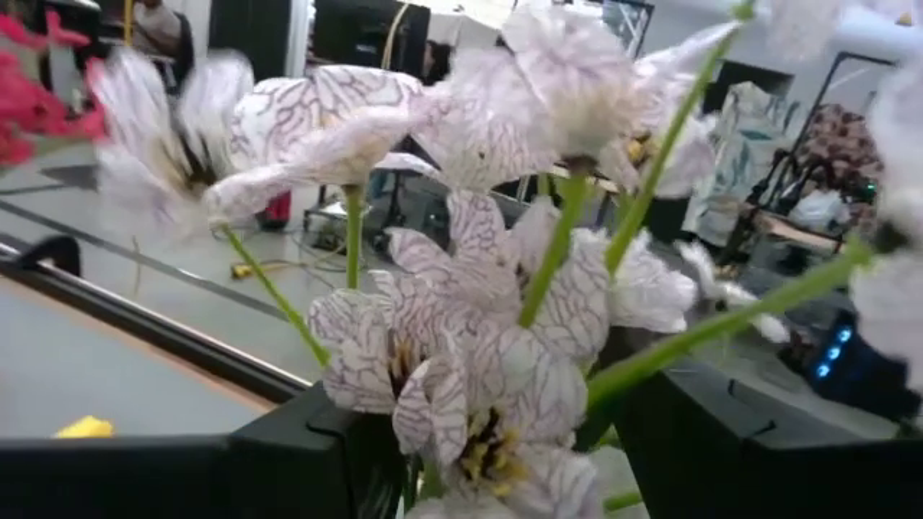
Operator: Measure the gap from the fingertips to the long green stem seen at 639,368.
Robot: 0.031 m
